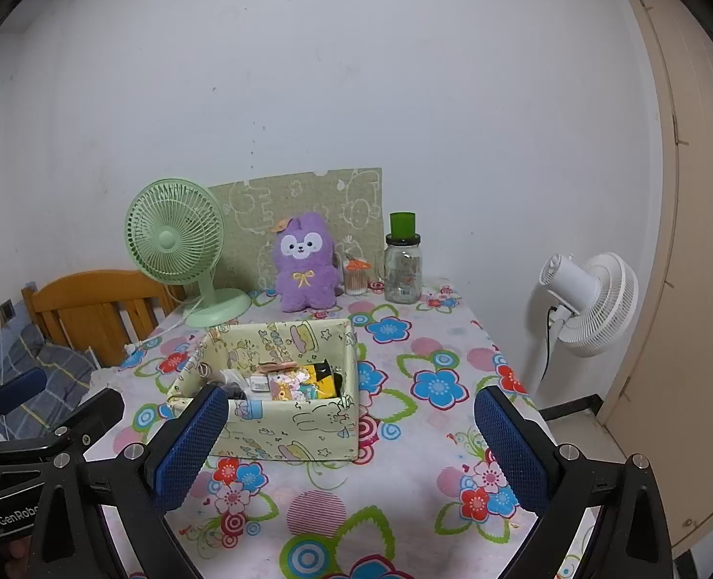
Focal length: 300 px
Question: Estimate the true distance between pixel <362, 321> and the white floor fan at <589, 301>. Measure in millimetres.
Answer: around 565 mm

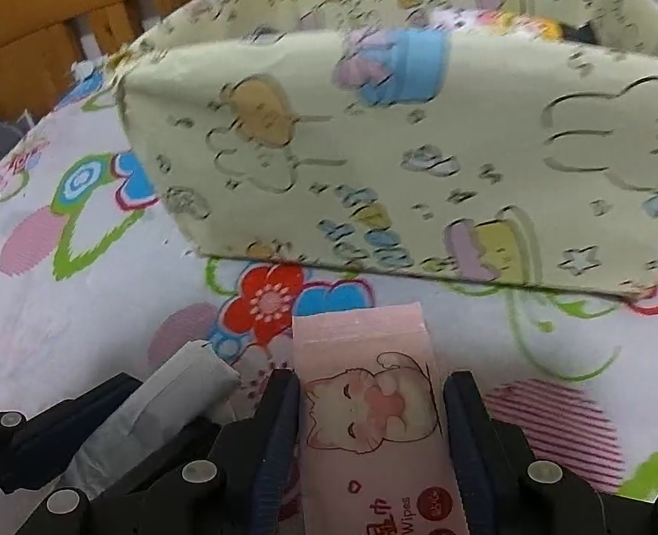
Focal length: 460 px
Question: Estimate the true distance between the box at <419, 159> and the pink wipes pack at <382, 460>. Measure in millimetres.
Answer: around 82 mm

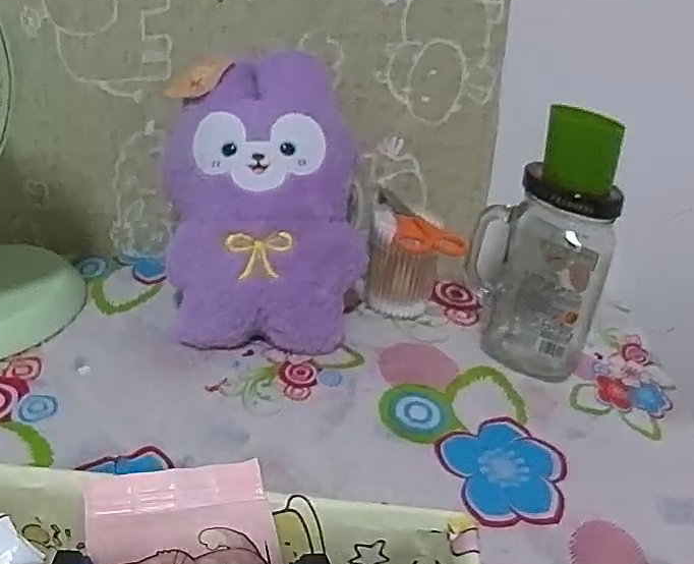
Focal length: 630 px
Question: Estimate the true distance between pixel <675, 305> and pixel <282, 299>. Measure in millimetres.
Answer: around 410 mm

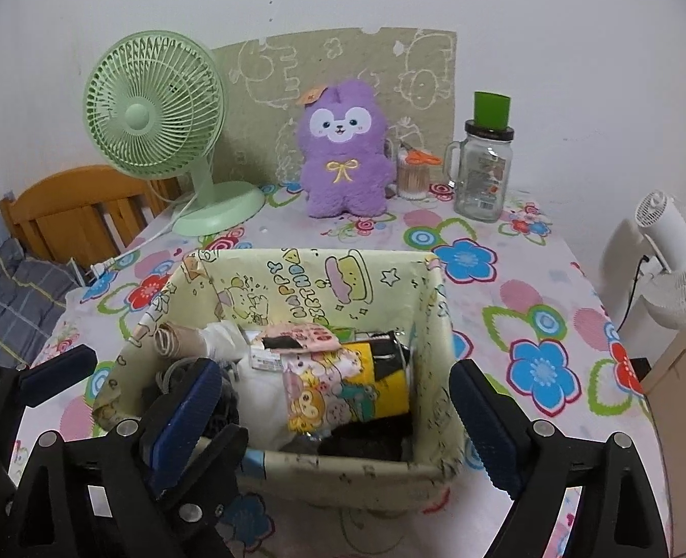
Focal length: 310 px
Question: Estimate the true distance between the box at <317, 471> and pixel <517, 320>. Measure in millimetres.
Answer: around 259 mm

